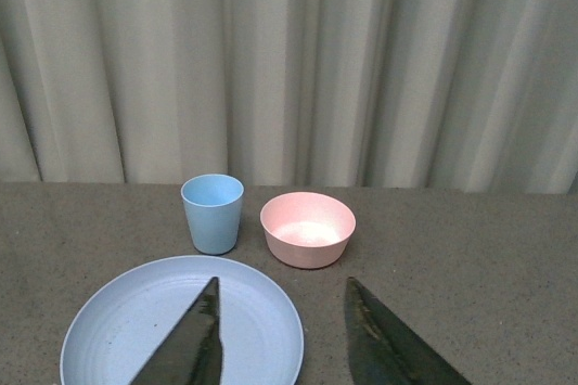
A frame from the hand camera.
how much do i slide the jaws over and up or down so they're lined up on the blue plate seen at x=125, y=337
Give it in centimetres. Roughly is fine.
Jog 12 cm to the left and 28 cm down.

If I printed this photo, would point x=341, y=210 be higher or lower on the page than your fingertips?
In the photo, point x=341, y=210 appears higher than the fingertips.

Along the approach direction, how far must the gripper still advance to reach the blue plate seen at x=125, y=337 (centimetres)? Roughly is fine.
The blue plate seen at x=125, y=337 is 23 cm ahead.

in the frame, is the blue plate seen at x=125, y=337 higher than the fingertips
No.

